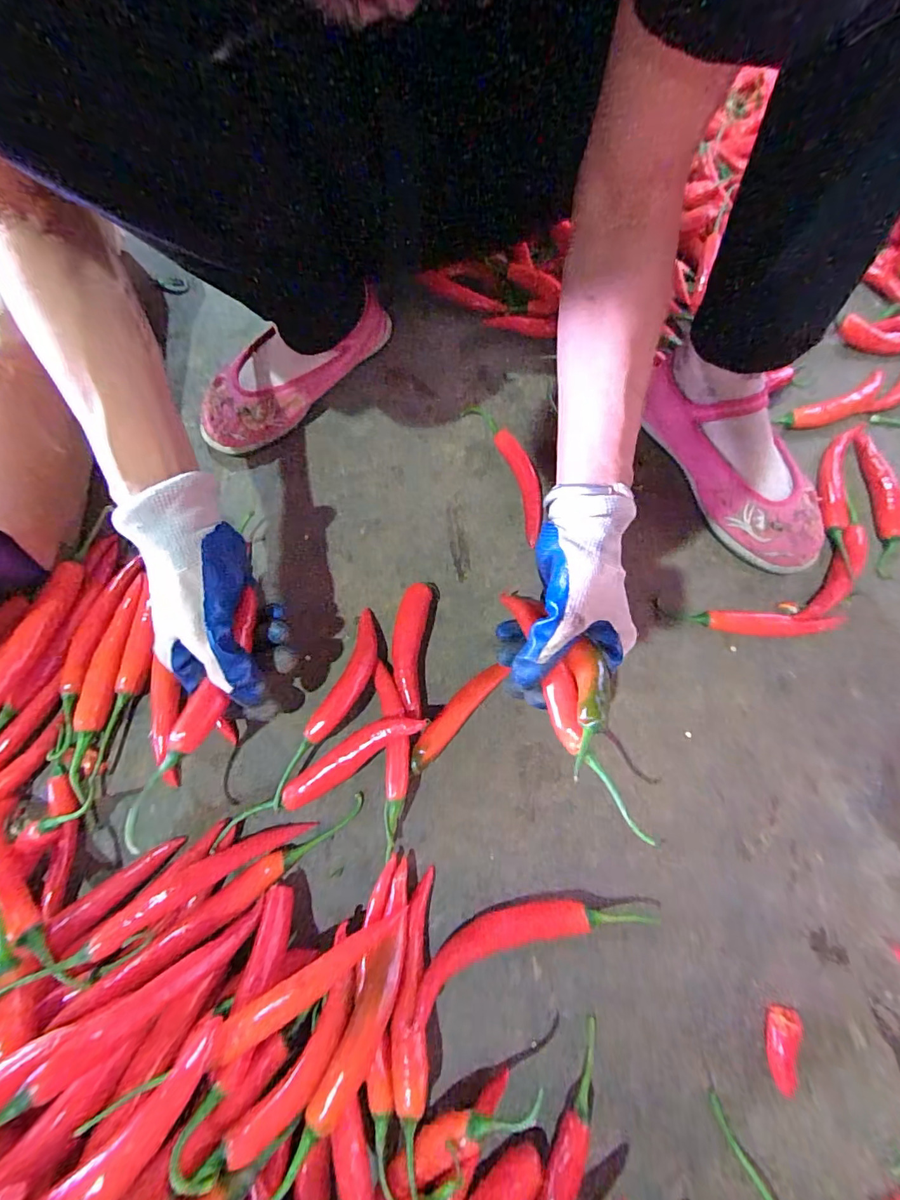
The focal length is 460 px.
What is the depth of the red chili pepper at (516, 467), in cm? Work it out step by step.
Edge pixels: (467, 409), (535, 545)
Actual size: about 14.6 cm
Apparent size = sqrt((535 - 467)^2 + (545 - 409)^2) = 152 px
Depth = focal length * actual size / apparent size = 460 * 14.6 / 152 = 44.2 cm
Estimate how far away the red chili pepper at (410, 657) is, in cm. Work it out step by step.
Edge pixels: (420, 582), (408, 715)
Actual size: about 10.8 cm
Apparent size = sqrt((420 - 408)^2 + (715 - 582)^2) = 134 px
Depth = focal length * actual size / apparent size = 460 * 10.8 / 134 = 37.1 cm
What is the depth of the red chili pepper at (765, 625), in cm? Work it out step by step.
Edge pixels: (687, 620), (838, 626)
Actual size: about 12.6 cm
Apparent size = sqrt((838 - 687)^2 + (626 - 620)^2) = 151 px
Depth = focal length * actual size / apparent size = 460 * 12.6 / 151 = 38.4 cm
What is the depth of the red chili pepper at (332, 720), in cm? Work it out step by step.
Edge pixels: (373, 614), (277, 807)
Actual size: about 16.6 cm
Apparent size = sqrt((373 - 277)^2 + (807 - 614)^2) = 216 px
Depth = focal length * actual size / apparent size = 460 * 16.6 / 216 = 35.4 cm
